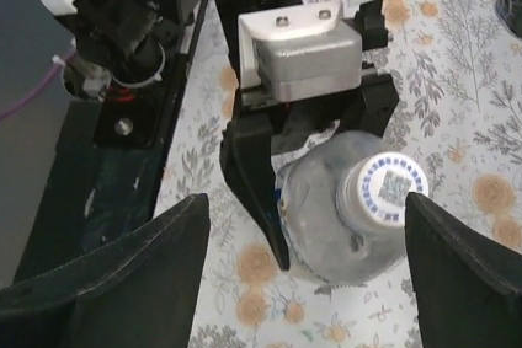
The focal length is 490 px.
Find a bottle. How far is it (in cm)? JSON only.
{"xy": [329, 236], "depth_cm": 21.3}
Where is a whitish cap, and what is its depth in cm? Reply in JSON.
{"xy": [382, 189], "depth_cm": 18.0}
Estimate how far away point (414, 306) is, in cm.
43.3
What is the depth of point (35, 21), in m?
0.616
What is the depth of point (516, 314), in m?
0.069
